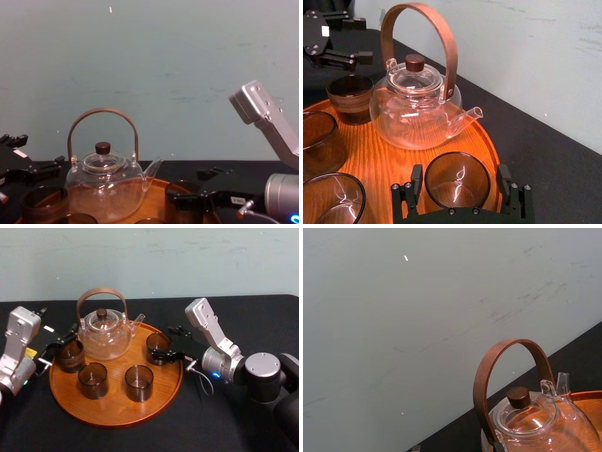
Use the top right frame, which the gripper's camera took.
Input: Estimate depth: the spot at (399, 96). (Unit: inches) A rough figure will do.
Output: 10 in
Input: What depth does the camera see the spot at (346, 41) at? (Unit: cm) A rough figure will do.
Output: 61 cm
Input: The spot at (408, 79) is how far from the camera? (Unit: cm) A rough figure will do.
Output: 26 cm
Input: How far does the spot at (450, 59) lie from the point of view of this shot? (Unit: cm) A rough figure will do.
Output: 21 cm
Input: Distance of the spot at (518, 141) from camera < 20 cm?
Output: Nope
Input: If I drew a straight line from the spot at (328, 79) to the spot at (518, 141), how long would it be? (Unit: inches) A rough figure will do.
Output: 17 in
